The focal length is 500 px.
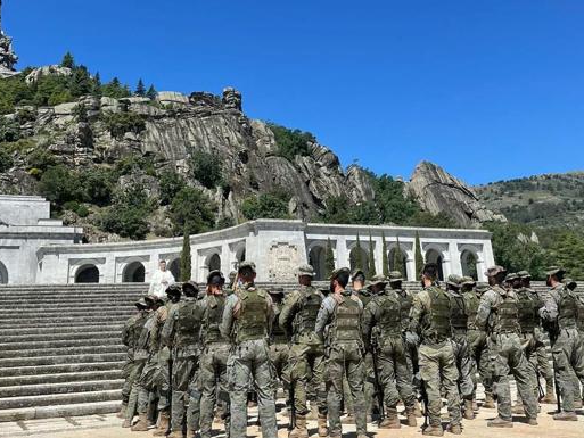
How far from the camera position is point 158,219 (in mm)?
55985

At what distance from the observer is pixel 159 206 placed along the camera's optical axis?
58724mm

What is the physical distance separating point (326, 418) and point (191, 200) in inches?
2052

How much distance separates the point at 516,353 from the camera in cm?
737

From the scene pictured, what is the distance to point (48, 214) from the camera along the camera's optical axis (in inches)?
1510

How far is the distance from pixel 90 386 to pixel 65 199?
5075 cm

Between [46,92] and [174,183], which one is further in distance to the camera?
[46,92]

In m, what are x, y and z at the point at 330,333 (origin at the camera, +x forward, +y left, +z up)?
(6.77, -0.52, -1.55)

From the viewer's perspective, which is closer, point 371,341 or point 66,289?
point 371,341

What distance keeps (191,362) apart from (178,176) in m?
59.3

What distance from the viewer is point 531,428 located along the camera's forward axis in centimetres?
674

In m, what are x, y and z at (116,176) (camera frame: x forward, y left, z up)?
(61.21, 21.54, 5.17)

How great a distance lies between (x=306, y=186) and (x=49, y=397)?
67.4 m

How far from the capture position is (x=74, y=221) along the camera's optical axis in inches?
2062

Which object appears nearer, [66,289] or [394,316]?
[394,316]

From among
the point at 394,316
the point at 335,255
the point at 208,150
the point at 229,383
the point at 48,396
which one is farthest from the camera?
the point at 208,150

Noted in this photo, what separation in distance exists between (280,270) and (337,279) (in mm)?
24384

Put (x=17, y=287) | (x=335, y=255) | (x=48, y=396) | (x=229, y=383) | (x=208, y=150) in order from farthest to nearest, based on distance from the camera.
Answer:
1. (x=208, y=150)
2. (x=335, y=255)
3. (x=17, y=287)
4. (x=48, y=396)
5. (x=229, y=383)

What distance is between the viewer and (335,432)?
6.37m

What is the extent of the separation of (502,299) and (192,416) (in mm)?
4815

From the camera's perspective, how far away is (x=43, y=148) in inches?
2425

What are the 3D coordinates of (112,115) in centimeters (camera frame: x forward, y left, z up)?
(7030, 2539, 1462)

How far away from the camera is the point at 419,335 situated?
7517mm
